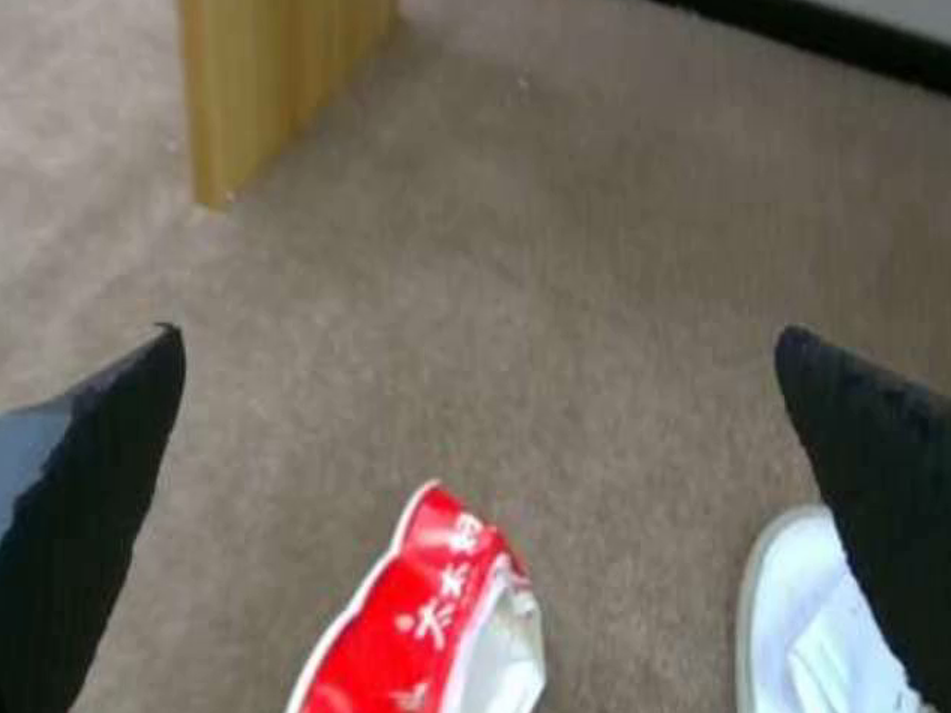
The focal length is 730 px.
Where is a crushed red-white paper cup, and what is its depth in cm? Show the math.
Position in the image: (422, 683)
Endpoints: (336, 618), (533, 705)
Size in the image = sqrt((533 - 336)**2 + (705 - 618)**2) = 215 px
Actual size ~ 10.8 cm
Depth = focal length * actual size / size in the image = 730 * 10.8 / 215 = 36.7 cm
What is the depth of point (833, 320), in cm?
62.6
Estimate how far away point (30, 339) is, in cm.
51.8
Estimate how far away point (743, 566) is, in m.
0.464
